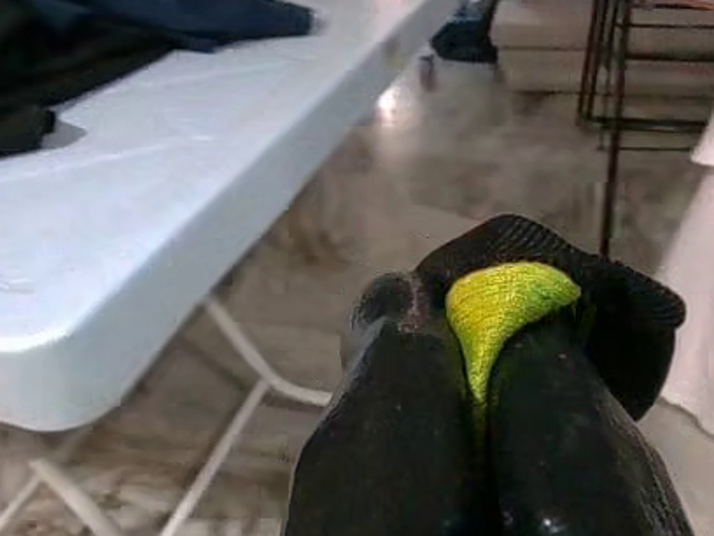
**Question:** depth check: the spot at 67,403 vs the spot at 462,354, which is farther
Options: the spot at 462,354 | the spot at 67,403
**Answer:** the spot at 67,403

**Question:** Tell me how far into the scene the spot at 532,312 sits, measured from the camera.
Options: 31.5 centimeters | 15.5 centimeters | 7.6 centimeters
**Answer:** 7.6 centimeters

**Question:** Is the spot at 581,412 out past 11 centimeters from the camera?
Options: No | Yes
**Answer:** No

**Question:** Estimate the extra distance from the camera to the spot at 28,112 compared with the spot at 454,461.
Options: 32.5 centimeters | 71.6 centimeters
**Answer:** 32.5 centimeters

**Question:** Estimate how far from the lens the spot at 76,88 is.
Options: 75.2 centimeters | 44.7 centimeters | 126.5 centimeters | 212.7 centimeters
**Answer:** 44.7 centimeters

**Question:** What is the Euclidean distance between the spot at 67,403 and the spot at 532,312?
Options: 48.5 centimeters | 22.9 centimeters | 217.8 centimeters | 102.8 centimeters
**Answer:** 22.9 centimeters

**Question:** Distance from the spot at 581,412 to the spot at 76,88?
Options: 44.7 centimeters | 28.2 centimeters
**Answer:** 44.7 centimeters

